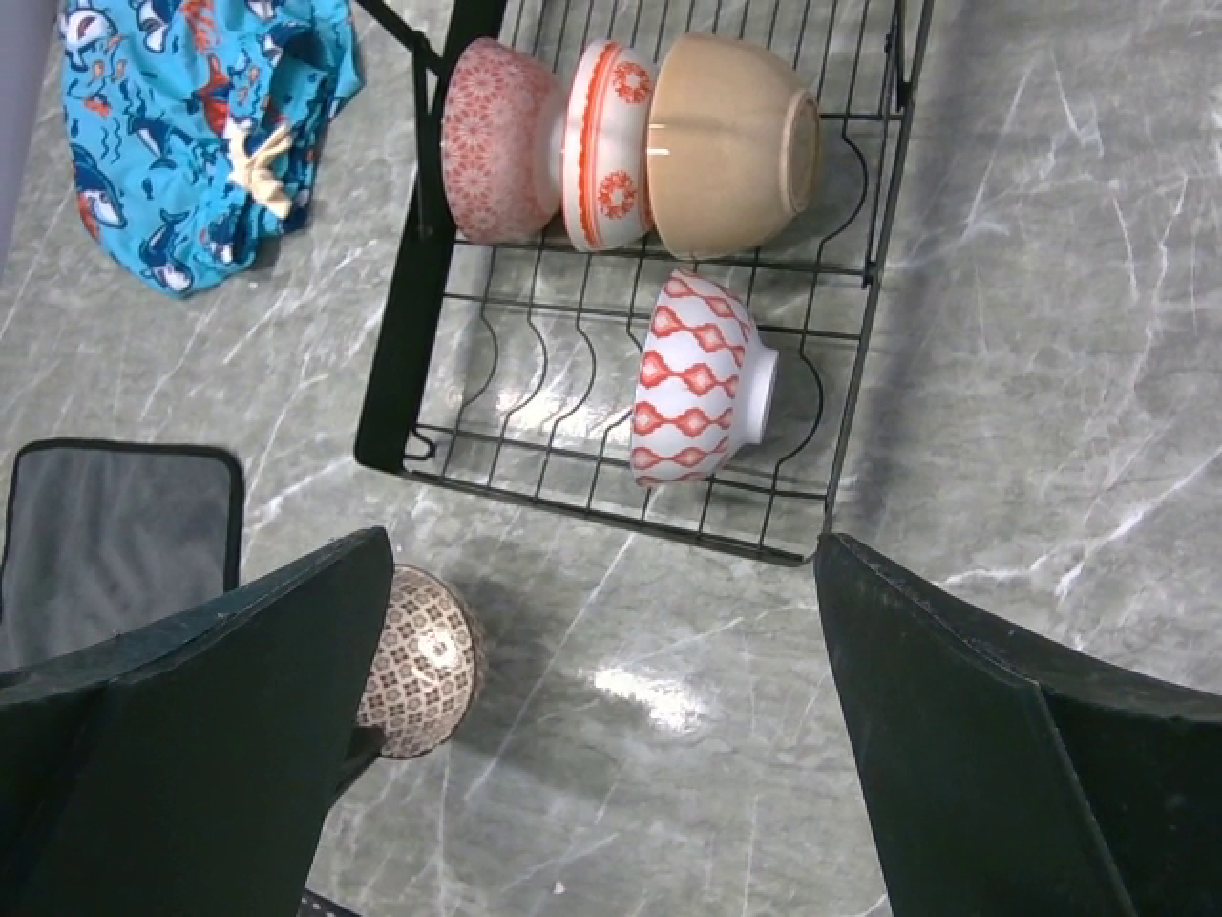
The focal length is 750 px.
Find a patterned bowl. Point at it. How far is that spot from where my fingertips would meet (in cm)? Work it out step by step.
Where the fingertips would meet: pixel (598, 547), depth: about 14.9 cm
Patterned bowl: pixel (707, 381), depth: about 34.8 cm
Forward = object depth - fingertip depth = 34.8 - 14.9 = 19.9 cm
Right of the fingertips: about 4.3 cm
Down from the fingertips: about -5.2 cm
Total distance = sqrt(forward^2 + right^2 + down^2) = sqrt(19.9^2 + 4.3^2 + (-5.2)^2) = 21.0 cm
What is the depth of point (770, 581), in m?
0.438
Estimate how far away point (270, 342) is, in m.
0.591
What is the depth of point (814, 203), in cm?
44.2
